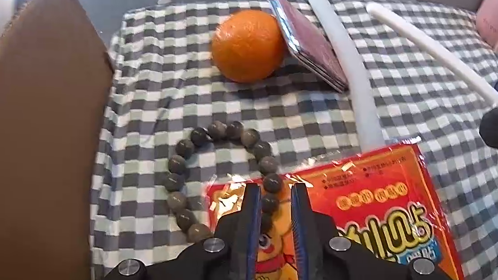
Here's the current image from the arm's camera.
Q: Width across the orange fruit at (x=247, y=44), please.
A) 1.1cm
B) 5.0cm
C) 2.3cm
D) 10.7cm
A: B)
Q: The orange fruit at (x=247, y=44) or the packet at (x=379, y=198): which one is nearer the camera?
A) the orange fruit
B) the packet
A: B)
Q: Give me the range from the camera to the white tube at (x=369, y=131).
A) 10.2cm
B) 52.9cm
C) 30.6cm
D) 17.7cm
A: D)
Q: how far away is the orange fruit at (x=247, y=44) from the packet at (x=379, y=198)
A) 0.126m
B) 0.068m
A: A)
